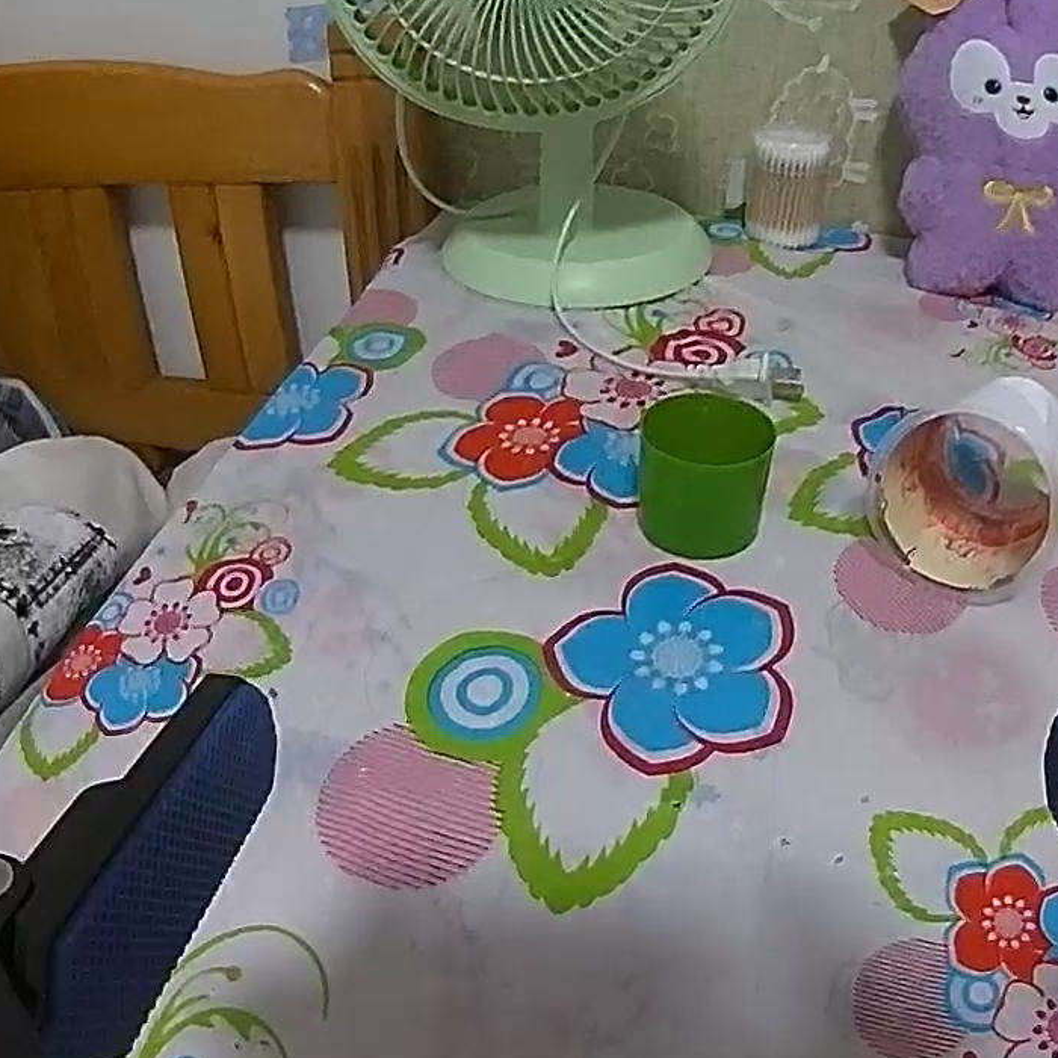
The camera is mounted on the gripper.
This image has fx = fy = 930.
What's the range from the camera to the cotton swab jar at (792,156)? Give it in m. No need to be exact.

0.60

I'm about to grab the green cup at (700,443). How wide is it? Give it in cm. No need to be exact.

5

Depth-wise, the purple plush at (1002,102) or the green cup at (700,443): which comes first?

green cup

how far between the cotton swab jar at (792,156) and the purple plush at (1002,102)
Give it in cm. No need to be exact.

15

